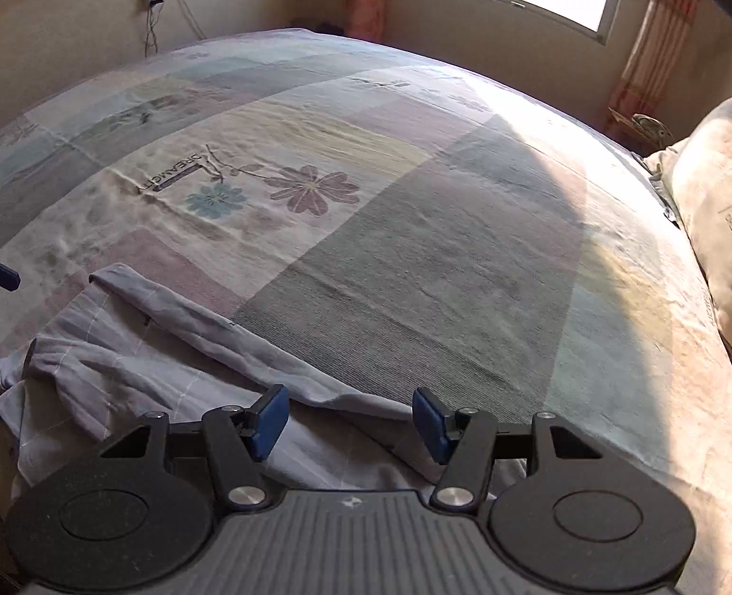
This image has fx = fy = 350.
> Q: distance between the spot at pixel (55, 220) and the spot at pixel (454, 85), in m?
About 0.989 m
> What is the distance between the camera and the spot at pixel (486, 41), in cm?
About 173.1 cm
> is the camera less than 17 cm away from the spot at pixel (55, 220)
No
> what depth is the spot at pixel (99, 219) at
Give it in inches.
About 12.1 in
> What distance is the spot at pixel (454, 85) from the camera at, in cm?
About 85.9 cm
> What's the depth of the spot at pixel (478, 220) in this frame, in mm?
About 386 mm
